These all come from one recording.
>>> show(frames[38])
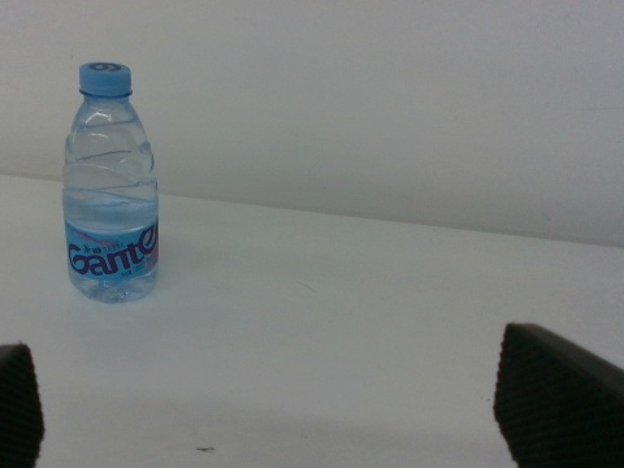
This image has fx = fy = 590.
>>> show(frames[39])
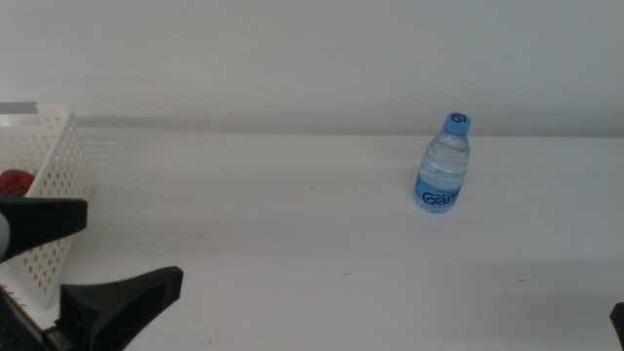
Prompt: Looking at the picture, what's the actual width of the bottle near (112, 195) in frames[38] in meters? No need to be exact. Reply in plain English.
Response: The real width of the bottle near (112, 195) in frames[38] is roughly 0.06 m.

